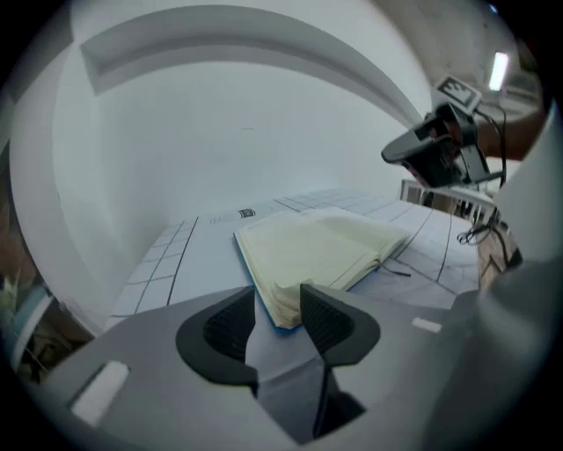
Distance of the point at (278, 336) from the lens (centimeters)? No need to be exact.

9

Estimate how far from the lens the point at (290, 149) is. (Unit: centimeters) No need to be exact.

49

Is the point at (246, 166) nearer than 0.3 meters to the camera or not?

no

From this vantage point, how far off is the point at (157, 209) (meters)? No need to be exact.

0.35

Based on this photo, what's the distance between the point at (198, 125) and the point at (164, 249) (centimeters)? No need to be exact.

37

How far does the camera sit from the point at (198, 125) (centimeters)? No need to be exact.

32

